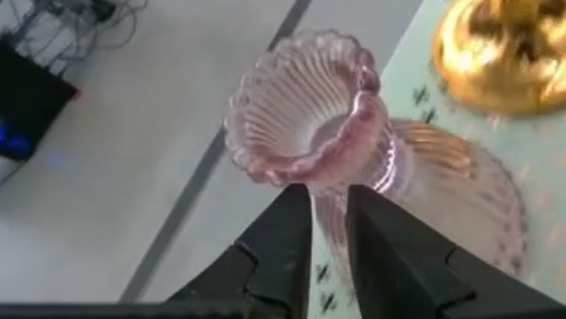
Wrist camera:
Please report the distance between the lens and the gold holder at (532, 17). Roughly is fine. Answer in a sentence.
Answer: The picture puts the gold holder at (532, 17) at a depth of 16 cm.
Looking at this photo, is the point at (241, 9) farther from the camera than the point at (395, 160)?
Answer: Yes
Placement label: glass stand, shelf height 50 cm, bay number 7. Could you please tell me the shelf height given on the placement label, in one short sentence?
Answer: The shelf height given on the label is 50 cm.
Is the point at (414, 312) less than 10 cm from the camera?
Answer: Yes
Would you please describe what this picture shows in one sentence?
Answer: A dark two-fingered gripper is positioned at a translucent pink glass piece with a flared, scalloped top and a wide base, beside a shiny gold object on a pale patterned surface.
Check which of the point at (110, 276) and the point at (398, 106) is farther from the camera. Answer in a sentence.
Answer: Of the point at (110, 276) and the point at (398, 106), the one sitting further away is the point at (110, 276).
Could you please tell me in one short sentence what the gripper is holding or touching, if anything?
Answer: The gripper's fingers are at the pink glass piece, though it isn't clear whether they are gripping it.
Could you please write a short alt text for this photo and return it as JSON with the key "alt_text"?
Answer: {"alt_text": "A pink ribbed glass piece with a scalloped rim in front of a robot gripper, with a shiny gold object nearby."}
